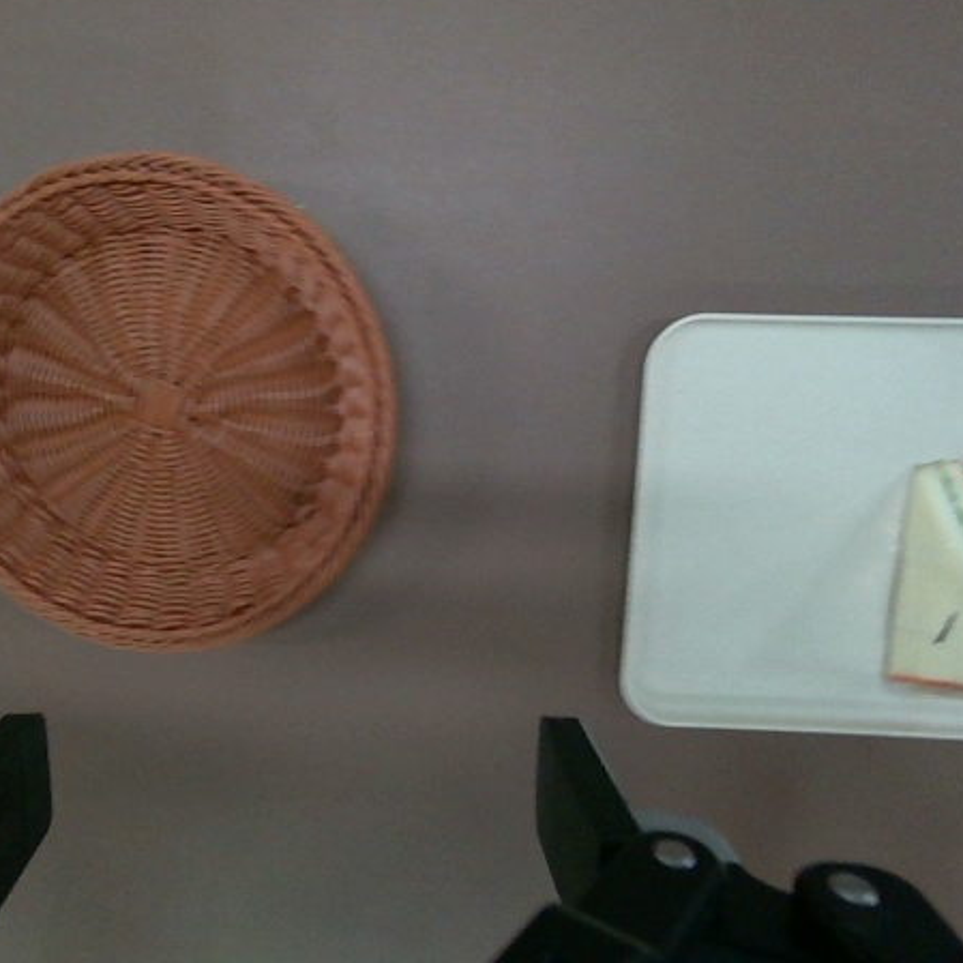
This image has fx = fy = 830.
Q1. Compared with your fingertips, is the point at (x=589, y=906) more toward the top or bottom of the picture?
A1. bottom

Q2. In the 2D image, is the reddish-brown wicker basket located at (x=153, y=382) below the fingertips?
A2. no

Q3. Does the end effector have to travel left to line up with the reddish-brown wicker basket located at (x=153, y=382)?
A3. yes

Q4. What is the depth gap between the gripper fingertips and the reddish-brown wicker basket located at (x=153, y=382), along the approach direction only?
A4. roughly 37.2 cm

